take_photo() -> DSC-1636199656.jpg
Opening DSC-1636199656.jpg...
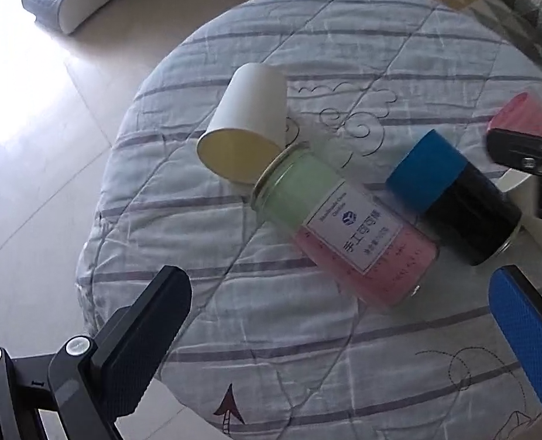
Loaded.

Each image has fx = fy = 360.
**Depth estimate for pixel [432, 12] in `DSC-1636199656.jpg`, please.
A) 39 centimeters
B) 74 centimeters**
A)

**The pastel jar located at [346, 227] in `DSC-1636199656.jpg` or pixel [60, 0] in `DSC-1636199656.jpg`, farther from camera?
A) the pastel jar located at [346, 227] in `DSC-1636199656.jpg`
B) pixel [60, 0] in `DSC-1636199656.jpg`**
B)

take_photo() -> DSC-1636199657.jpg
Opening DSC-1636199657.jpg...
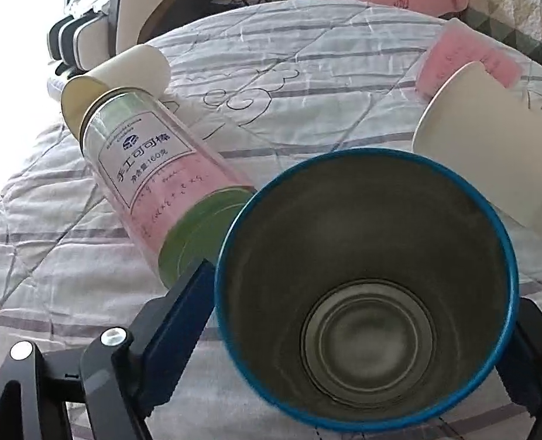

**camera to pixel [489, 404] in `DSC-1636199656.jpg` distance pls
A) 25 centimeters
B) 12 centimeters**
A)

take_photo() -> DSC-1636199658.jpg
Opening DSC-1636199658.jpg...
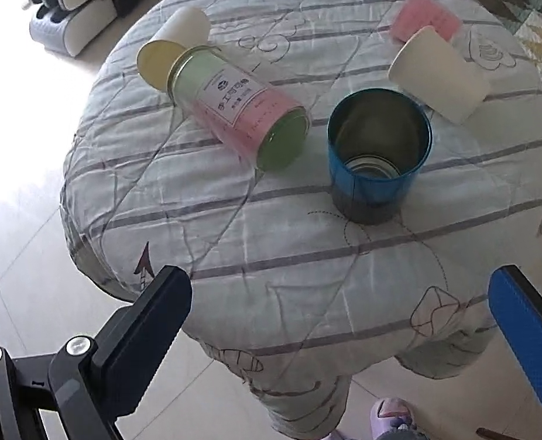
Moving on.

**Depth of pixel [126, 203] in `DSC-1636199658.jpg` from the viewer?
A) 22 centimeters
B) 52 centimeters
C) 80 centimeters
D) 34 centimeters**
D)

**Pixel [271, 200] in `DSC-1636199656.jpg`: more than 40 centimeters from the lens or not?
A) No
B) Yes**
A)

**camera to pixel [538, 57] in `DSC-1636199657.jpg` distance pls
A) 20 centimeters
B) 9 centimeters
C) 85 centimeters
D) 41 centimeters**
C)

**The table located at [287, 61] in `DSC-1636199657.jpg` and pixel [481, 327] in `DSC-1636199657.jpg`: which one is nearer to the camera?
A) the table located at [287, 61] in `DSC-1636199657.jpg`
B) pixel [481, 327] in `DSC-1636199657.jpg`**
B)

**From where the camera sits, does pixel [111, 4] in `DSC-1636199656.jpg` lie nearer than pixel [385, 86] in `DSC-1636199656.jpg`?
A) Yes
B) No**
B)

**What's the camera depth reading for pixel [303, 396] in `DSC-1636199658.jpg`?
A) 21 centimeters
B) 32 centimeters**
B)

